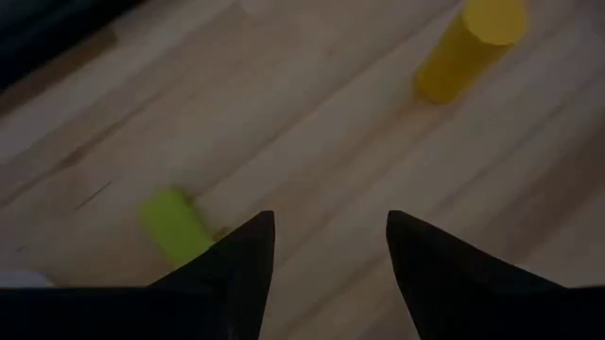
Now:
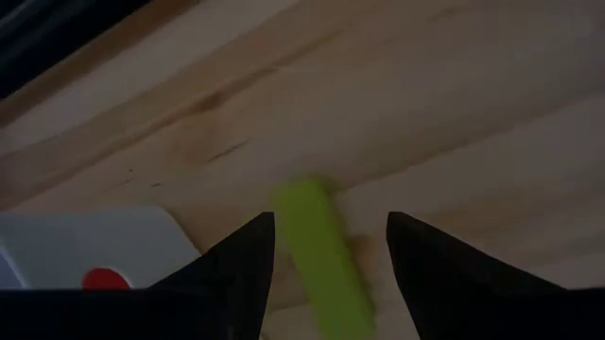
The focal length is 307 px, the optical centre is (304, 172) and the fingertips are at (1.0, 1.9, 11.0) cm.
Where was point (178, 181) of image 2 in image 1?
[45, 237]
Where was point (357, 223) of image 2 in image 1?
[217, 218]
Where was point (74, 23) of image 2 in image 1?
out of view
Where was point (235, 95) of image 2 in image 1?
[97, 146]
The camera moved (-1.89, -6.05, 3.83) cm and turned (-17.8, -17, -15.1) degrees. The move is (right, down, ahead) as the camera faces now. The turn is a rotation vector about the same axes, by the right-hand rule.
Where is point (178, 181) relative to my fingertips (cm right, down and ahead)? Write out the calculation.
Match in image 1: (45, 237)
Lens distortion: small
Corrected for the turn = (45, 237) rotated by (17.8, 17, 15.1) degrees = (175, 90)
Parallax in y = 90 - 181 = -91 px
Pixels from centre = 90 - 172 = -82 px
Depth = (focal length × move down - pixels from centre × move ahead) / parallax = (307 × (-6.05) - (-82) × 3.83) / (-91) = (-1857.35 - (-314.06)) / (-91) = -1543.29 / (-91) = 17.0 cm
Right of the camera = (x - centre x) × depth / focal length = (178 - 304) × 17.0 / 307 = -7.0 cm
Down from the camera = (y - centre y) × depth / focal length = (181 - 172) × 17.0 / 307 = 0.5 cm
From the fingertips = (right, down, depth) - fingertips = (-7.0, 0.5, 17.0) - (1.0, 1.9, 11.0) = (-8.0, -1.4, 6.0) cm
Would closing now pinch that exact spot? no
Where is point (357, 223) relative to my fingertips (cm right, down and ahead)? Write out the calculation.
Match in image 1: (217, 218)
Lens distortion: small
Corrected for the turn = (217, 218) rotated by (17.8, 17, 15.1) degrees = (313, 111)
Parallax in y = 111 - 223 = -112 px
Pixels from centre = 111 - 172 = -61 px
Depth = (focal length × move down - pixels from centre × move ahead) / parallax = (307 × (-6.05) - (-61) × 3.83) / (-112) = (-1857.35 - (-233.63)) / (-112) = -1623.72 / (-112) = 14.5 cm
Right of the camera = (x - centre x) × depth / focal length = (357 - 304) × 14.5 / 307 = 2.5 cm
Down from the camera = (y - centre y) × depth / focal length = (223 - 172) × 14.5 / 307 = 2.4 cm
From the fingertips = (right, down, depth) - fingertips = (2.5, 2.4, 14.5) - (1.0, 1.9, 11.0) = (1.5, 0.5, 3.5) cm
Would closing now pinch that exact spot? no
